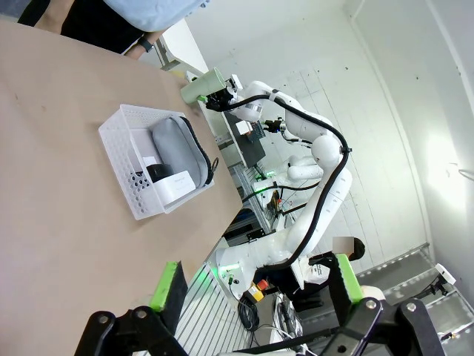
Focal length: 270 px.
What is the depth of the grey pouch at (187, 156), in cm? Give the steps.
Real span: about 19.6 cm
Edges: (160, 121), (208, 183)
Span in the image = sqrt((208 - 160)^2 + (183 - 121)^2) = 78 px
Depth = focal length * real span / span in the image = 270 * 19.6 / 78 = 67.8 cm
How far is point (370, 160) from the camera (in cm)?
316.4
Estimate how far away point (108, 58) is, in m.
0.569
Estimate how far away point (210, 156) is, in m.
1.002
